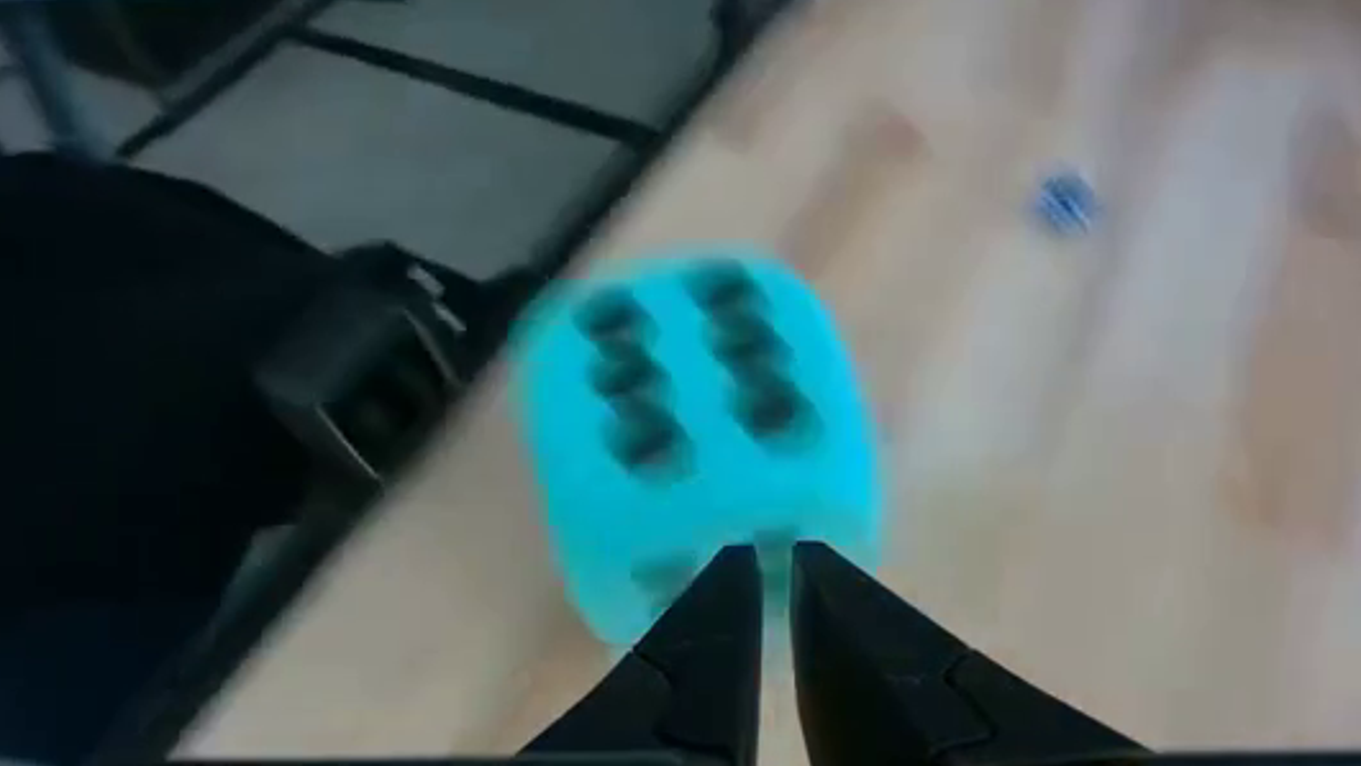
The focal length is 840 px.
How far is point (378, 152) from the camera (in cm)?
177.2
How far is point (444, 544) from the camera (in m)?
0.266
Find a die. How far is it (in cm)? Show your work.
Pixel: (693, 411)
Edge pixels: (540, 481), (853, 384)
Size in the image = √((853 − 540)² + (481 − 384)²) = 328 px
Actual size ≈ 7.5 cm
Distance from the camera = focal length × actual size / size in the image = 840 × 7.5 / 328 = 19.2 cm
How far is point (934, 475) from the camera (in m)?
0.267
